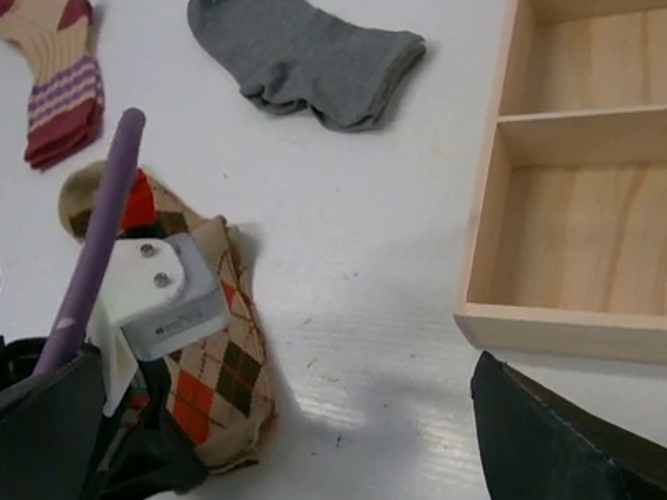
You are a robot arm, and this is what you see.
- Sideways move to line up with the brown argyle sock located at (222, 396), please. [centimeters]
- Left 4.8 centimeters
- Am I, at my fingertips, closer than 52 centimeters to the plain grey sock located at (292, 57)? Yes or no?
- Yes
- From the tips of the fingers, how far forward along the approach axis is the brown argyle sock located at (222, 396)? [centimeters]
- 12.6 centimeters
